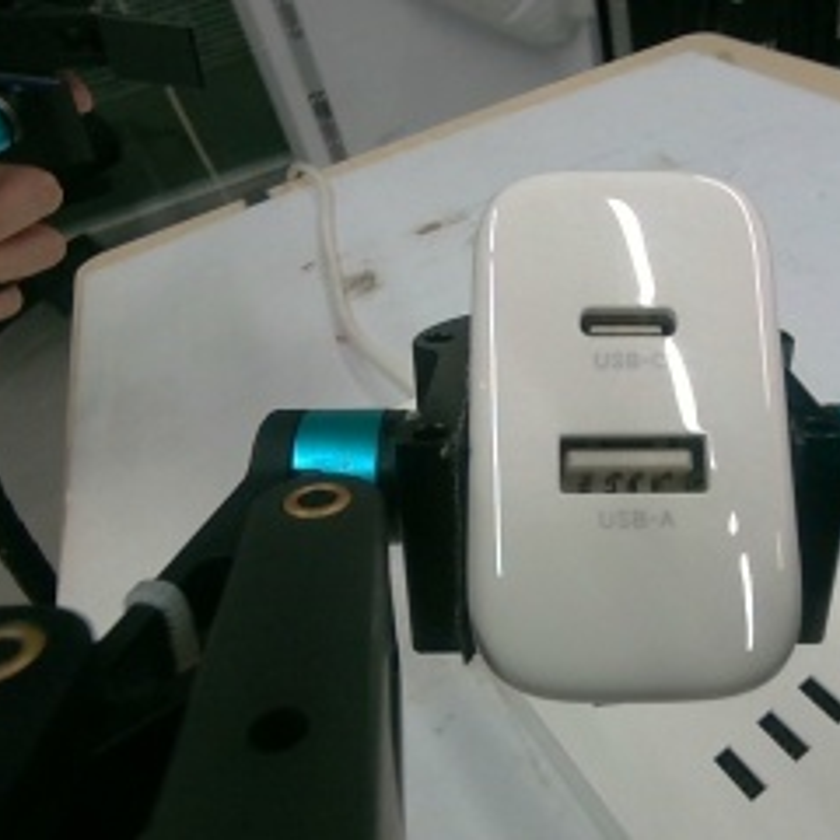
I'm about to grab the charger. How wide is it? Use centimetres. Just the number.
3.5
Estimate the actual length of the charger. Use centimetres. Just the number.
6.0
